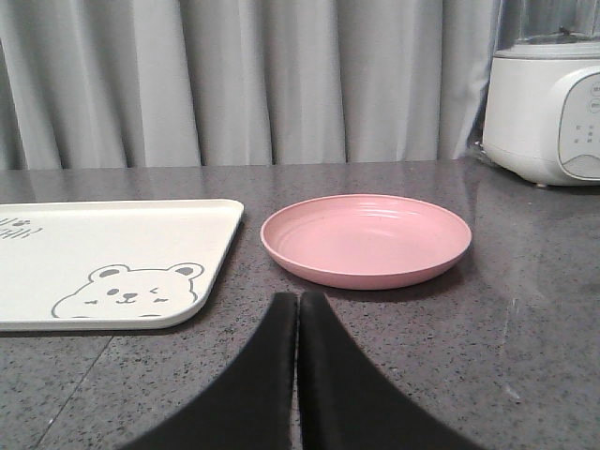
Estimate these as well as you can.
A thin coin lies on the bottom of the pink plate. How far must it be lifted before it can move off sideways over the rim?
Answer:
2 centimeters
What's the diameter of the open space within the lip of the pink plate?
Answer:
19 centimeters
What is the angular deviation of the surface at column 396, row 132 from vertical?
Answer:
2°
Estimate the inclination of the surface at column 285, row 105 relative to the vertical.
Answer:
0°
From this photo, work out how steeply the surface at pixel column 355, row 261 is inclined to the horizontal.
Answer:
2°
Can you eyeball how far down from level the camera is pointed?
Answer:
22°
